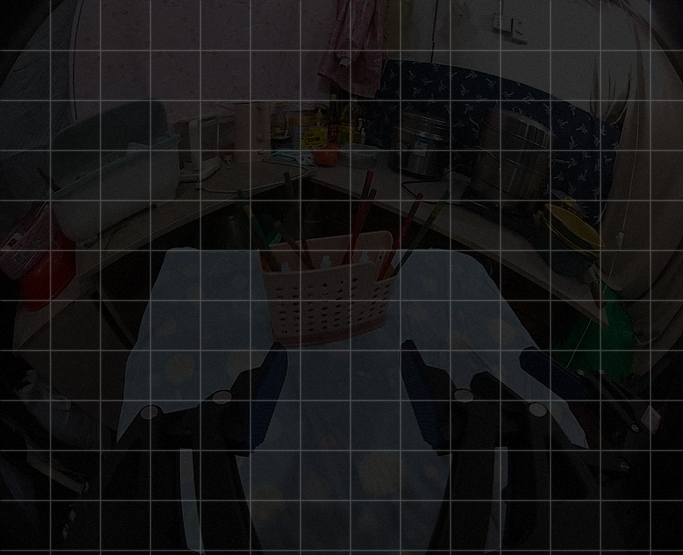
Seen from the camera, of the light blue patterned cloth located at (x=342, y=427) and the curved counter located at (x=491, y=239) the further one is the curved counter.
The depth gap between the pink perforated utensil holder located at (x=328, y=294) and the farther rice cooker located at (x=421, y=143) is 523 mm.
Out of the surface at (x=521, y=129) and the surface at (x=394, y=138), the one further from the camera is the surface at (x=394, y=138).
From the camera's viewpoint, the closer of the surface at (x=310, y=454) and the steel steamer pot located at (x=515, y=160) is the surface at (x=310, y=454).
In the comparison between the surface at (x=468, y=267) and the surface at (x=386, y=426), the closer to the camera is the surface at (x=386, y=426).
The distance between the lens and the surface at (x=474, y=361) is 369 mm.
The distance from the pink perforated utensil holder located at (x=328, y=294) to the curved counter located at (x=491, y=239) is 564 mm.
